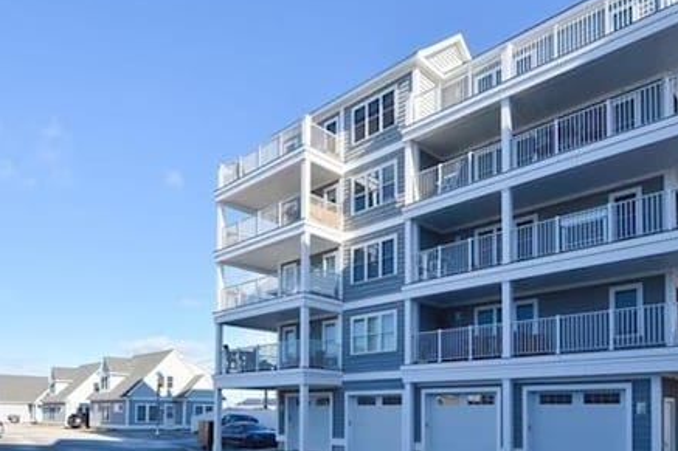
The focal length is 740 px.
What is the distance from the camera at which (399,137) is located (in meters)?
27.2

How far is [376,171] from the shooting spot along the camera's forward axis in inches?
1112

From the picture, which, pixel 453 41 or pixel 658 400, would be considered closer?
pixel 658 400

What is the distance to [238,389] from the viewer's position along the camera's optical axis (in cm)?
3050

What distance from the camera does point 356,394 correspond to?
27454mm

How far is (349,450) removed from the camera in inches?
1078

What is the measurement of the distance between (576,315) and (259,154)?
15383mm

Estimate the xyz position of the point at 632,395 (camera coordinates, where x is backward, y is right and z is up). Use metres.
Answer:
(-19.05, 7.56, -4.40)

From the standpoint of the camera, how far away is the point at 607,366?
1878 cm

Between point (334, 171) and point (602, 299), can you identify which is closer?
point (602, 299)

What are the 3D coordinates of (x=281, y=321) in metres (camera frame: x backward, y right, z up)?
(-31.38, -2.43, -4.07)

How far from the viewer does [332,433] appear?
28.4 metres

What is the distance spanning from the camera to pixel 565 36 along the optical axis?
22758 mm

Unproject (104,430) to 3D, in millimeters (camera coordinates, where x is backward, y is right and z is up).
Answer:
(-64693, -20338, -17774)

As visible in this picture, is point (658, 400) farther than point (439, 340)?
No

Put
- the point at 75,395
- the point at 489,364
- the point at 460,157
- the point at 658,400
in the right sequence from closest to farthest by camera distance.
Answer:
the point at 658,400, the point at 489,364, the point at 460,157, the point at 75,395

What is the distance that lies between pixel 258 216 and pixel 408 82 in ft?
28.8

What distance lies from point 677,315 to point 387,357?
34.5ft

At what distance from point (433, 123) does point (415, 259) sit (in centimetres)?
467

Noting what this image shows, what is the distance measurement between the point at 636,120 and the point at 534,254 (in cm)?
467

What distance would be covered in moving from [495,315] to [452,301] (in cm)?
175

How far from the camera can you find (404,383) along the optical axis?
973 inches

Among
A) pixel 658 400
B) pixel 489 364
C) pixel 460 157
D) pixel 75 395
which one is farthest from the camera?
pixel 75 395
